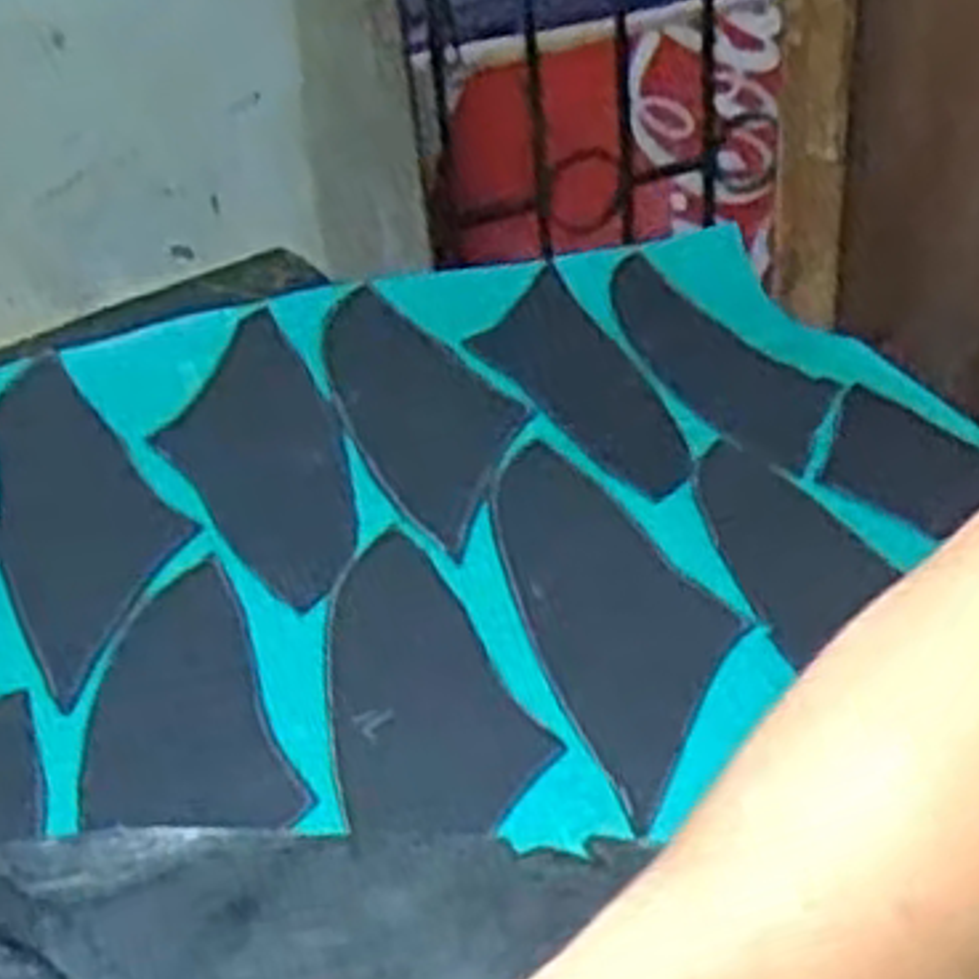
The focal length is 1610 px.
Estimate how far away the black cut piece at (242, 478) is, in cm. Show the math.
Endpoints: (258, 311), (303, 610)
True size ~ 12.4 cm
Apparent size = sqrt((303 - 258)**2 + (610 - 311)**2) = 302 px
Depth = focal length * true size / apparent size = 1610 * 12.4 / 302 = 66.1 cm
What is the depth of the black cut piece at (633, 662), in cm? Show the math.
Endpoints: (510, 461), (682, 756)
True size ~ 12.2 cm
Apparent size = sqrt((682 - 510)**2 + (756 - 461)**2) = 341 px
Depth = focal length * true size / apparent size = 1610 * 12.2 / 341 = 57.6 cm
